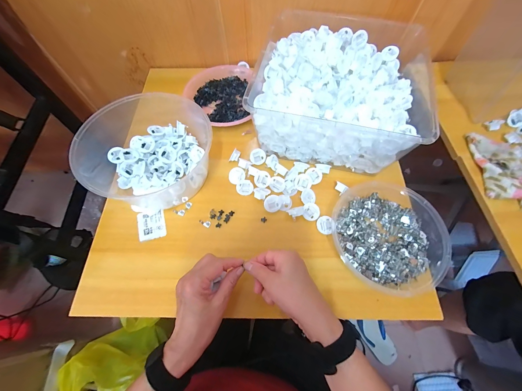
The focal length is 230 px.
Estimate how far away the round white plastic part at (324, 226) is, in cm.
41.0
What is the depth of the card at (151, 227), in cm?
42.7
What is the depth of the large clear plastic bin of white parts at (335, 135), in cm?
46.6
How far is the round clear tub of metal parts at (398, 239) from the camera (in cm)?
38.9
